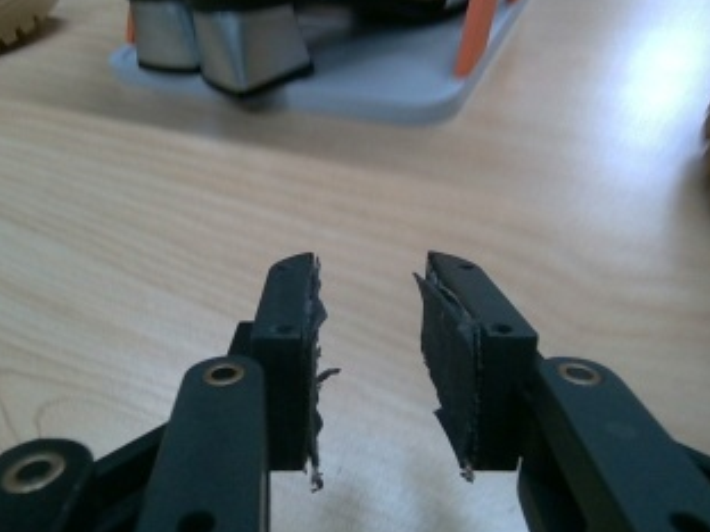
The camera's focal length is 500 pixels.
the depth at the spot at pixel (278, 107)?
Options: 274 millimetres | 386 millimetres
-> 274 millimetres
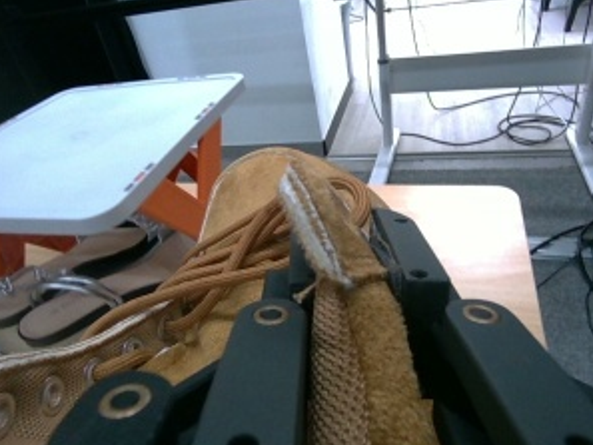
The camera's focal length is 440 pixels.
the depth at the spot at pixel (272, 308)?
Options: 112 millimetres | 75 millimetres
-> 75 millimetres
